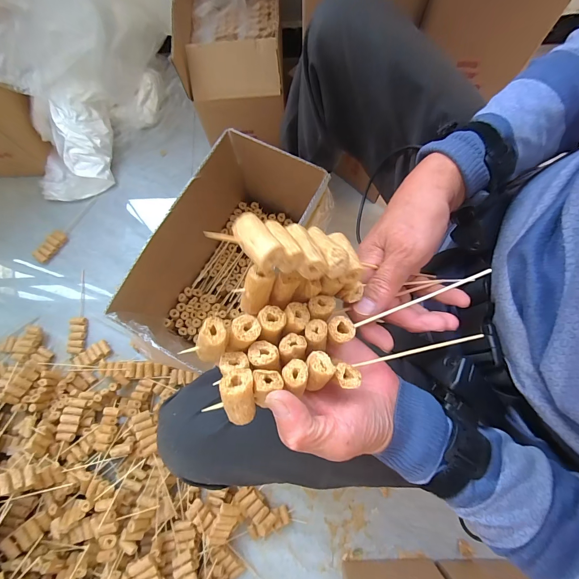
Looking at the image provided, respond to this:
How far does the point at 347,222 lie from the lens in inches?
34.49

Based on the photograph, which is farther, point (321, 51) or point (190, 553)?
point (190, 553)

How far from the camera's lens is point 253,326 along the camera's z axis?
21.0 cm

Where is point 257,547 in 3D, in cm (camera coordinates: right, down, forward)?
(-7.1, 56.5, 67.6)

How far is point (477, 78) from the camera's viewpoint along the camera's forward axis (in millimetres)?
599

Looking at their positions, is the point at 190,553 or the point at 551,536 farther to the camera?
the point at 190,553

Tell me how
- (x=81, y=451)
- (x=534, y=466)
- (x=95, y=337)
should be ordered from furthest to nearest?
(x=95, y=337), (x=81, y=451), (x=534, y=466)

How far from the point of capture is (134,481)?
2.152ft

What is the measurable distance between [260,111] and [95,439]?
80.4 centimetres

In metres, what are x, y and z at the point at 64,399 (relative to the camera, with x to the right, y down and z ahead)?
(-0.528, 0.260, 0.730)

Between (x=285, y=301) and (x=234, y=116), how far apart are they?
642 millimetres

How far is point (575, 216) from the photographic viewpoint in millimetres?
239

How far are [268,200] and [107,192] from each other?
0.489 metres

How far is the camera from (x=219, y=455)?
325 mm

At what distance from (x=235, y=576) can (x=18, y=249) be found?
971 mm

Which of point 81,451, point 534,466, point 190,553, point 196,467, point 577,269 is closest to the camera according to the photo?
point 577,269

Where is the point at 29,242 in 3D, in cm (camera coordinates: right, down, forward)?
(-71.1, -12.8, 86.3)

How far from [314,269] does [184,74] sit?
2.107 feet

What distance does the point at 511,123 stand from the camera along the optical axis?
27.2 centimetres

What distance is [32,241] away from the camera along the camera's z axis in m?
0.865

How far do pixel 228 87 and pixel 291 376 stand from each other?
67.5 centimetres

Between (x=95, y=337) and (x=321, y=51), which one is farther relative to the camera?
(x=95, y=337)

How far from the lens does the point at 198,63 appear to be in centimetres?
64.8
